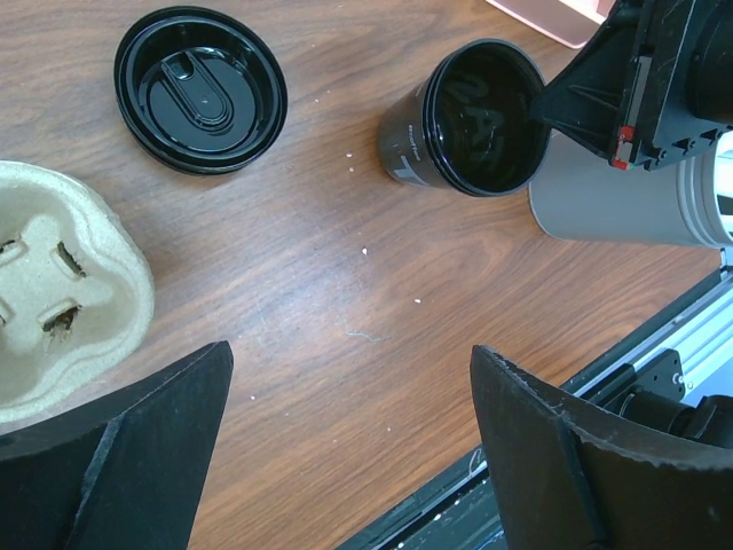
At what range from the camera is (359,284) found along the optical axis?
352 mm

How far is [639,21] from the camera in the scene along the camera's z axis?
189 mm

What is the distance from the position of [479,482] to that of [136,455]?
0.41m

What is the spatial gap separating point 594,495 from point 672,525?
14 mm

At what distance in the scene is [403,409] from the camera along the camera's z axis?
15.14 inches

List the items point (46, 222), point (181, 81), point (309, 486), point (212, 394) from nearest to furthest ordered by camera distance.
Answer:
point (212, 394) → point (46, 222) → point (181, 81) → point (309, 486)

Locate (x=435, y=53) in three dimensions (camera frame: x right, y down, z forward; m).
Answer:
(0.050, -0.182, 0.357)

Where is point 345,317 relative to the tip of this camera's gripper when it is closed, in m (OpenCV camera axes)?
(-0.014, 0.006, 0.201)

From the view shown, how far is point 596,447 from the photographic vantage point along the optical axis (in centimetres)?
6.7

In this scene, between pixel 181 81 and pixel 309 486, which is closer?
pixel 181 81

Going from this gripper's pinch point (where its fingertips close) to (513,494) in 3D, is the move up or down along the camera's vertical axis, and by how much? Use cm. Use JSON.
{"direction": "down", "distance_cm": 2.6}

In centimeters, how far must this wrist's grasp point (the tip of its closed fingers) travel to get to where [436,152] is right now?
14.6

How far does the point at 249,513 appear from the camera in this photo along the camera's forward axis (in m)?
0.33

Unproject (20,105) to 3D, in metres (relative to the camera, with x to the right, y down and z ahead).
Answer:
(-0.198, -0.097, 0.247)

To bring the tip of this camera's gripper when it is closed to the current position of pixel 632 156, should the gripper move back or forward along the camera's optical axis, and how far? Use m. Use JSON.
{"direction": "forward", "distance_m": 0.053}

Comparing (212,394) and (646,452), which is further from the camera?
(212,394)

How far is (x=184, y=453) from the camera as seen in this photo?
110mm

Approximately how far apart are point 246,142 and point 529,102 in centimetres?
17.5

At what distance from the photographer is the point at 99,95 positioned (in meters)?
0.26

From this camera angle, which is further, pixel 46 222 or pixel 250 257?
pixel 250 257

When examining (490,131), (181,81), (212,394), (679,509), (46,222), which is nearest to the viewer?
(679,509)

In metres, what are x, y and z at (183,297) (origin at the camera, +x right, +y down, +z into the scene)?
(-0.127, 0.012, 0.296)

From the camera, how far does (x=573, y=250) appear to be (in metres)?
0.45

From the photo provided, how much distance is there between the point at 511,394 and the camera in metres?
0.10

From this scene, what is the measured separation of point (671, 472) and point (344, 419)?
1.077 ft

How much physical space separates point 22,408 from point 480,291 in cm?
33.2

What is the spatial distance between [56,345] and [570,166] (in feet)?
1.26
